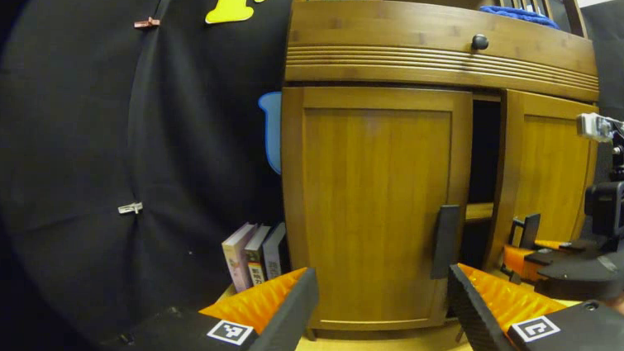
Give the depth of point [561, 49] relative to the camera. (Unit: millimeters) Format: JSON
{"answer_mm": 240}
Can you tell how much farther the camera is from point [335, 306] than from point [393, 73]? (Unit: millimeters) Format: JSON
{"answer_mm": 115}
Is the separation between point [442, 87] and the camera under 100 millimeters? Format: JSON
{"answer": false}
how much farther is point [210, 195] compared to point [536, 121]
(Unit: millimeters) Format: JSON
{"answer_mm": 577}
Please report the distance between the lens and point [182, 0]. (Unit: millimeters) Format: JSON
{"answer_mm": 692}
